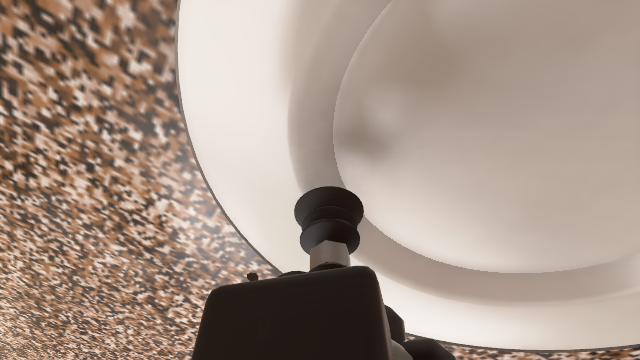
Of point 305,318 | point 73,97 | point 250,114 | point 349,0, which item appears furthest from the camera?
point 73,97

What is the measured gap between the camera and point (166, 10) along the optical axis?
0.130m

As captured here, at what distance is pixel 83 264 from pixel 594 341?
1.022 ft

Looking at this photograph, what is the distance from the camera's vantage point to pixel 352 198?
12.9cm

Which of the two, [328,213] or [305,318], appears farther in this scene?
[328,213]

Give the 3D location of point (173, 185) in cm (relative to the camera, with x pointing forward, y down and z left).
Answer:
(19.0, 0.3, 7.4)

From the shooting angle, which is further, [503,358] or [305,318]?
[503,358]

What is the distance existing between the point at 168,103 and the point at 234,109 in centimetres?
4.1

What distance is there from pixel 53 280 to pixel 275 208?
0.227 metres

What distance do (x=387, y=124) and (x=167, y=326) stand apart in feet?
0.865

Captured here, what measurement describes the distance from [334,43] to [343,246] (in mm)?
63

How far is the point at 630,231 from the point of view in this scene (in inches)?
6.13

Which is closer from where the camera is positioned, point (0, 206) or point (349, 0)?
point (349, 0)

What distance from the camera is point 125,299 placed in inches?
11.26

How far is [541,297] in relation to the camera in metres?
0.182

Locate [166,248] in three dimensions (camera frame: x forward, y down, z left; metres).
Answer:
(0.230, 0.042, 0.094)

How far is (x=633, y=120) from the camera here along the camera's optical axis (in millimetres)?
124

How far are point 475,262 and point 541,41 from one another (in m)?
0.109

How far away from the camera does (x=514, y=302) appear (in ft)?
0.610

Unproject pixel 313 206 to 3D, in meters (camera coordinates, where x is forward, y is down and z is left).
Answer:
(0.128, 0.009, 0.002)

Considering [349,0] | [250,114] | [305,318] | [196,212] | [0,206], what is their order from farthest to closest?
[0,206]
[196,212]
[250,114]
[349,0]
[305,318]

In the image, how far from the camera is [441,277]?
189mm

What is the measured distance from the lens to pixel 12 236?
0.250 m
